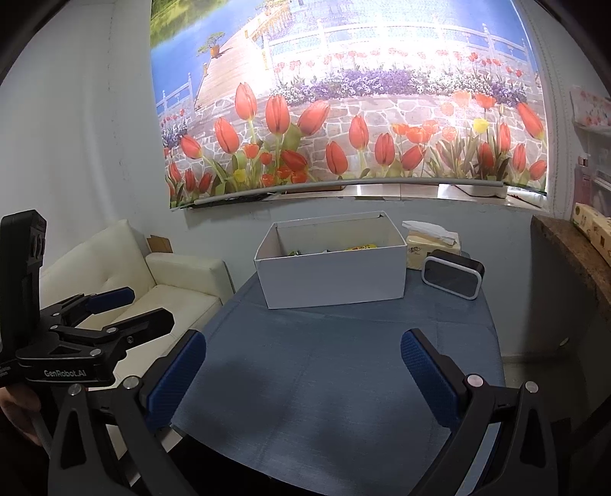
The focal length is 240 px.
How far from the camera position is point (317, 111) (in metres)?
0.570

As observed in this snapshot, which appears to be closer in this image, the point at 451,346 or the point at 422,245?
the point at 451,346

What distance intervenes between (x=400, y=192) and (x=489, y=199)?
0.308 m

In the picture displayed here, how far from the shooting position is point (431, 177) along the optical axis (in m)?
0.573

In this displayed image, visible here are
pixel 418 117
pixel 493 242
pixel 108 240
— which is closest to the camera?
pixel 418 117

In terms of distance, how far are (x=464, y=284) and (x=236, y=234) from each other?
833 mm

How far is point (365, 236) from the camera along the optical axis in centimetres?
59.6

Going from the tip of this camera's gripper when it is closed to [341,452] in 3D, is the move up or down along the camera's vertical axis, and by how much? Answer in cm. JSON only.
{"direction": "down", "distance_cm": 19.4}

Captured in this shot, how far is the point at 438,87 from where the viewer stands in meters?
0.417

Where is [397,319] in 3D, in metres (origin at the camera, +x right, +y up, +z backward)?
(0.177, -0.103, -0.402)

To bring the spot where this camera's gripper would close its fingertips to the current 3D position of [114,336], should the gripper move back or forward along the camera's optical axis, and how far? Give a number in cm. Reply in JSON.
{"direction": "back", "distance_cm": 2.7}

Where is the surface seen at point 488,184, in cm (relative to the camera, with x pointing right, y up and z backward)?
(56.1, 23.9, -50.9)

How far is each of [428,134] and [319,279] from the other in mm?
506

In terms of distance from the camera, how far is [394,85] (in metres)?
0.459

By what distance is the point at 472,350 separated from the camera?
0.292 m

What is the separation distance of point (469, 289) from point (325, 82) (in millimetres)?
633

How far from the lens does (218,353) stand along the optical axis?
15.46 inches

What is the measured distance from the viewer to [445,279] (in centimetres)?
42.5

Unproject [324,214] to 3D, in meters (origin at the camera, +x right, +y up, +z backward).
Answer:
(0.076, 0.160, -0.757)

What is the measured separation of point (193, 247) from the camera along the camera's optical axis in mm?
1099

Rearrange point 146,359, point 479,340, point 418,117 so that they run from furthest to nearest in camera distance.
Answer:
point 146,359 > point 418,117 > point 479,340

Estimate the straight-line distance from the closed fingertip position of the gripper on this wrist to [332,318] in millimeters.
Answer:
320

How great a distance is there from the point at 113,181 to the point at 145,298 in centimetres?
75.5

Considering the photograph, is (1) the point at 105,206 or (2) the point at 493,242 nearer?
(2) the point at 493,242

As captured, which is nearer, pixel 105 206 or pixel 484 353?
pixel 484 353

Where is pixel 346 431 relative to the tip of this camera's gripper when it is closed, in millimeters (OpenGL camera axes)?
(57, -178, -111)

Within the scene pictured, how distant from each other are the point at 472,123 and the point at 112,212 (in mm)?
1756
